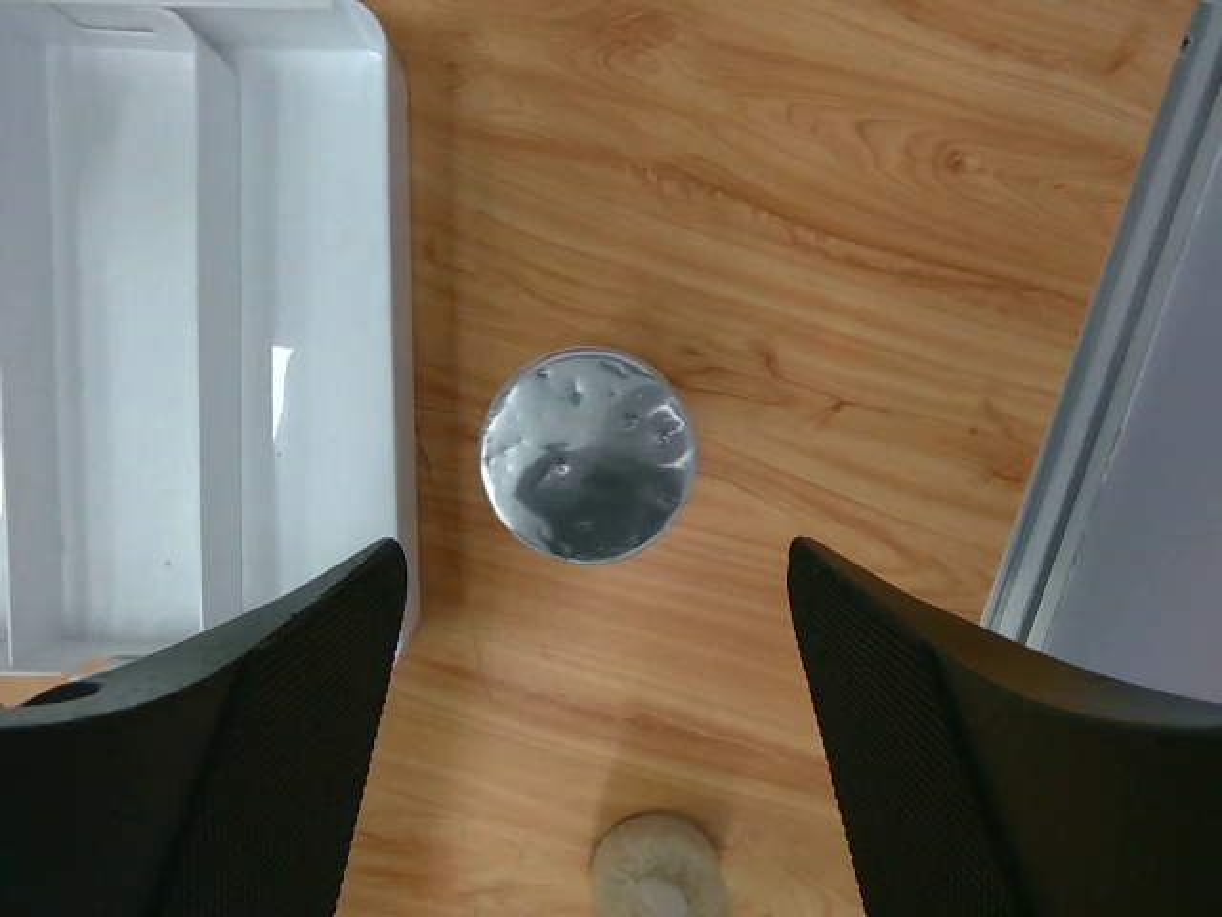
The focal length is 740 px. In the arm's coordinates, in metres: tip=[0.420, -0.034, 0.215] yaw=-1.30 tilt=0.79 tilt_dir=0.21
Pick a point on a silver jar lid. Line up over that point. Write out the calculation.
Silver jar lid: at (587, 444)
Going straight down, the gripper lands at: (587, 521)
Gap right in the image ≈ -0.001 m
Gap up in the image ≈ 0.020 m
Image right, in the arm's axes = (cos(yaw), sin(yaw)) = (cos(-1.30), sin(-1.30)) = (0.267, -0.964)
Image up, in the arm's axes = (-sin(yaw), cos(yaw)) = (0.964, 0.267)
Move = gap right × image right + gap up × image up = -0.001 × (0.267, -0.964) + 0.020 × (0.964, 0.267) = (0.019, 0.006) m
New position = tip + move = (0.420, -0.034) + (0.019, 0.006) = (0.439, -0.028) m
Distance to move = √(0.019² + 0.006²) = 0.01992 m
Lined up before moving (within 0.02 m)? 0.01992 < 0.02, so yes
